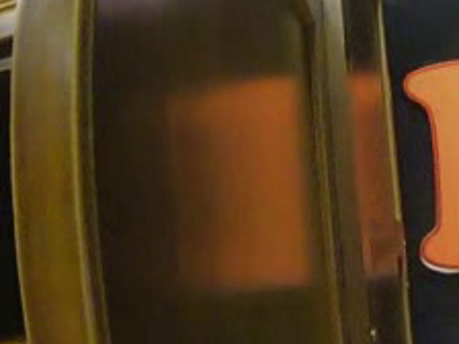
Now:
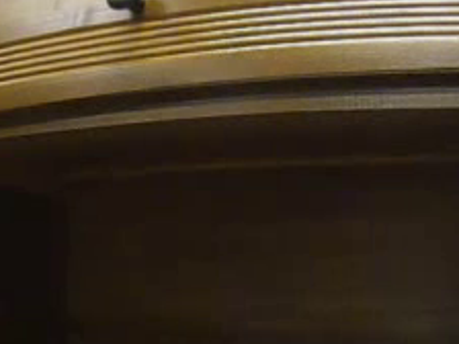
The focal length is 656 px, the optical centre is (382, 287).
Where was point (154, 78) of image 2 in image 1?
out of view
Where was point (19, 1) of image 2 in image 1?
out of view
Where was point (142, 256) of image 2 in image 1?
hidden
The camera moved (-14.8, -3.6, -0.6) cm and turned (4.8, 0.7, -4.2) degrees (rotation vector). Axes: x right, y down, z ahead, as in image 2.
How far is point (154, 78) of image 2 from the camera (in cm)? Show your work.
Match in image 1: out of view, so can't triangulate
Depth ≈ 41.6 cm
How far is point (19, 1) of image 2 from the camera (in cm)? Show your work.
Match in image 1: out of view, so can't triangulate
Depth ≈ 42.2 cm
